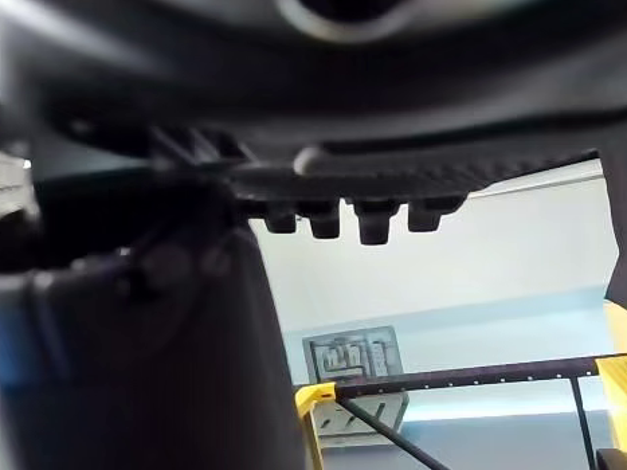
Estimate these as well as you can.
Work out how far pixel (6, 91) is from pixel (539, 16).
a) 6.8 centimeters
b) 9.5 centimeters
a)
Find the distance between pixel (287, 167) and the camera.
a) 6.5 centimeters
b) 12.9 centimeters
c) 3.3 centimeters
a)
For this image, determine the depth of pixel (340, 153).
a) 6.3 centimeters
b) 13.0 centimeters
c) 1.5 centimeters
d) 3.0 centimeters
a)
Please estimate how far pixel (287, 167) lies from pixel (265, 310).
a) 7.3 centimeters
b) 2.3 centimeters
c) 1.3 centimeters
d) 4.1 centimeters
b)
what depth is pixel (536, 141) at
a) 0.8 centimeters
b) 3.1 centimeters
c) 1.6 centimeters
d) 6.1 centimeters
d)
Please tell me the depth of pixel (6, 91) as seen from the camera.
a) 11.0 centimeters
b) 5.5 centimeters
b)
What's the depth to pixel (261, 352)?
a) 4.3 centimeters
b) 6.1 centimeters
b)
Need depth of pixel (265, 310) from the camera.
a) 6.5 centimeters
b) 3.5 centimeters
c) 1.9 centimeters
d) 12.0 centimeters
a)
